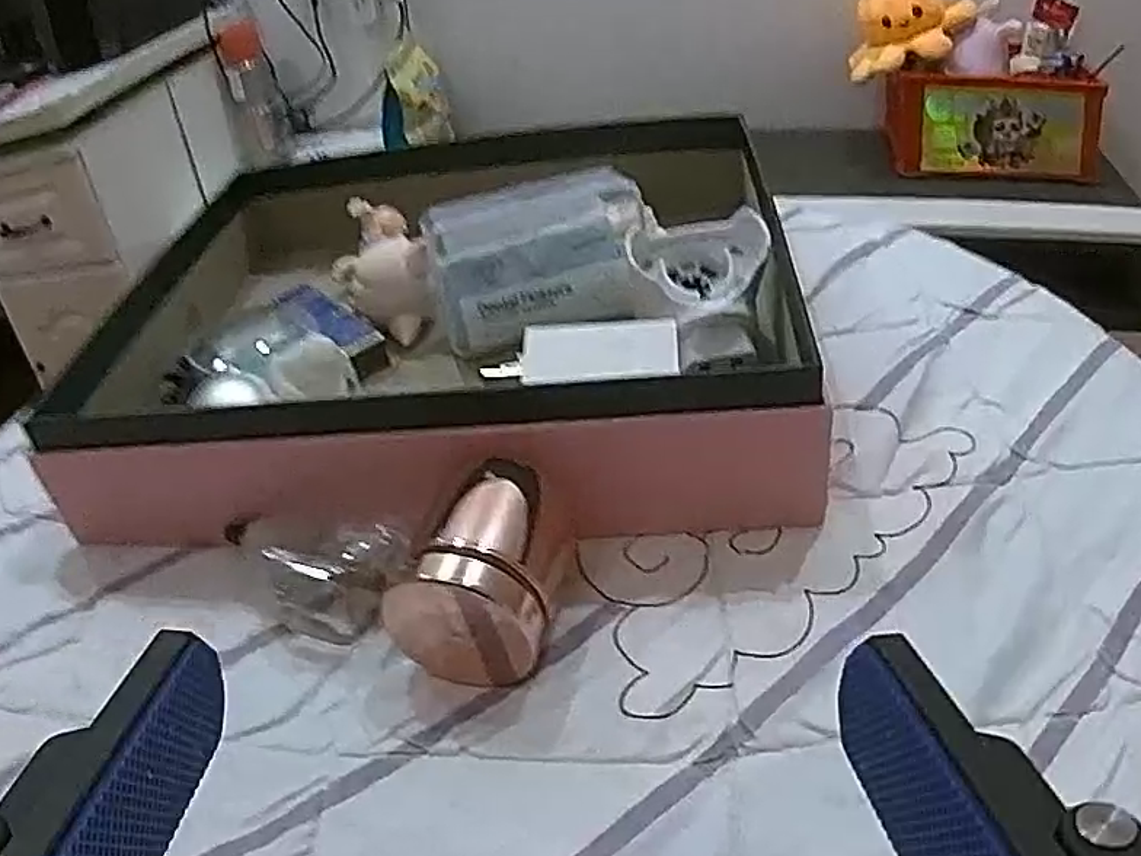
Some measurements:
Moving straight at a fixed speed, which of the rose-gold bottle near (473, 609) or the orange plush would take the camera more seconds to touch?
the orange plush
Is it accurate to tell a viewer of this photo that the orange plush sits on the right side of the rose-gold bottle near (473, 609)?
yes
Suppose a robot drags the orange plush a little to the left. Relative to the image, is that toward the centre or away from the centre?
toward the centre
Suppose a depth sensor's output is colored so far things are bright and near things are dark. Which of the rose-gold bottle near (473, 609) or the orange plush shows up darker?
the rose-gold bottle
